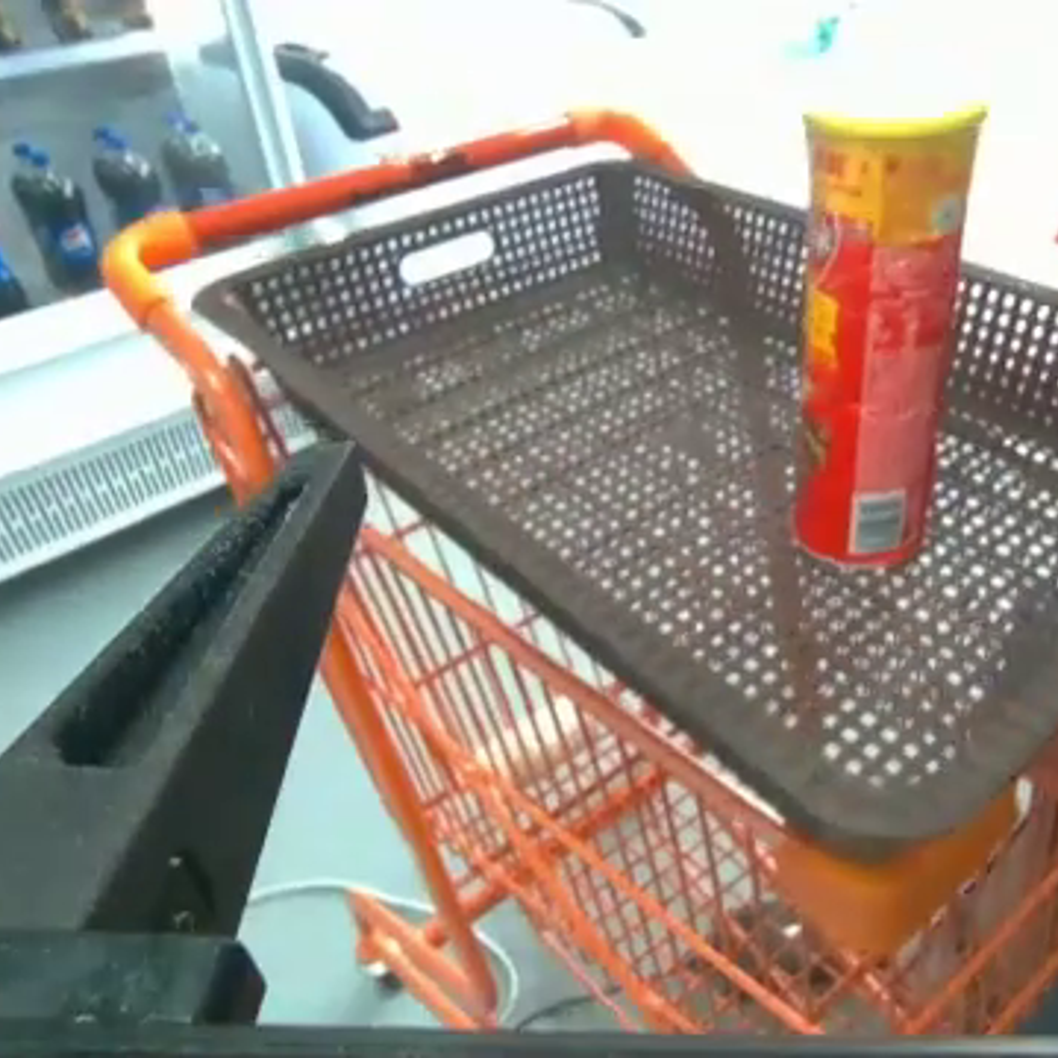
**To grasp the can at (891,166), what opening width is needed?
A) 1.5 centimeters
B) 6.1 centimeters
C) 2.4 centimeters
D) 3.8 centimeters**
B)

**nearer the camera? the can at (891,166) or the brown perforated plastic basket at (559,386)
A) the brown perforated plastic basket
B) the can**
B)

